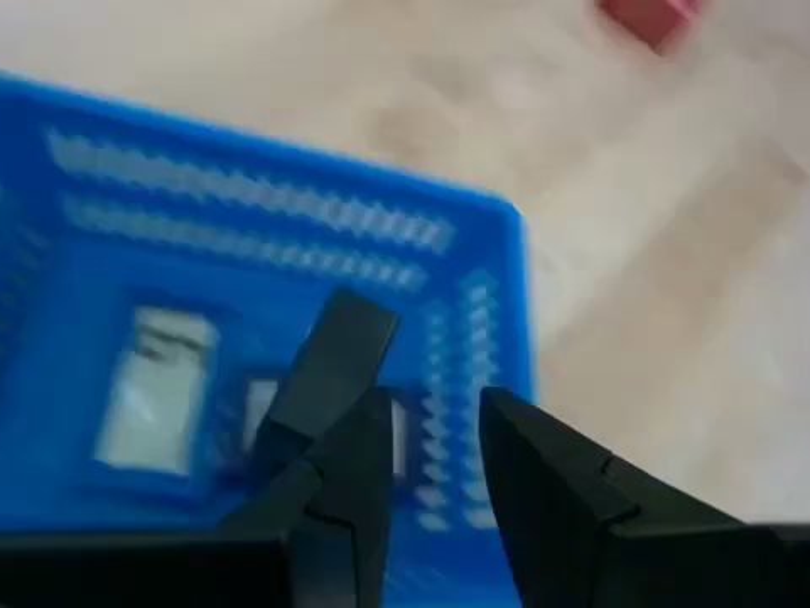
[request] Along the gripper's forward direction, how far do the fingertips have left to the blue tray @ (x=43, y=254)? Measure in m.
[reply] 0.068 m.
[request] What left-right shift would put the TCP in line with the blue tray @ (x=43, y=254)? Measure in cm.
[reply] Left: 11.6 cm.
